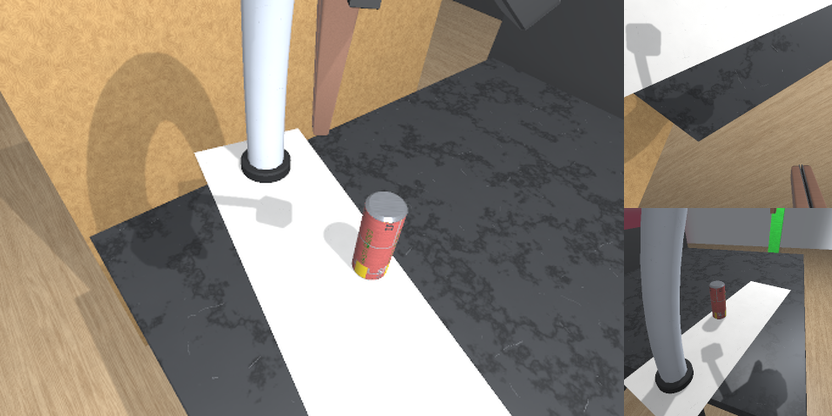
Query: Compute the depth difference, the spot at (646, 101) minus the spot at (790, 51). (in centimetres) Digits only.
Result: 10.3
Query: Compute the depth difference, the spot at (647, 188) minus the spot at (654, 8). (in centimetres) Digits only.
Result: 172.2
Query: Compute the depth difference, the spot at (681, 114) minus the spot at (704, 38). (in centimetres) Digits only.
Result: 11.3
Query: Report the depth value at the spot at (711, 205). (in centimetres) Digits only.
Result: 224.3
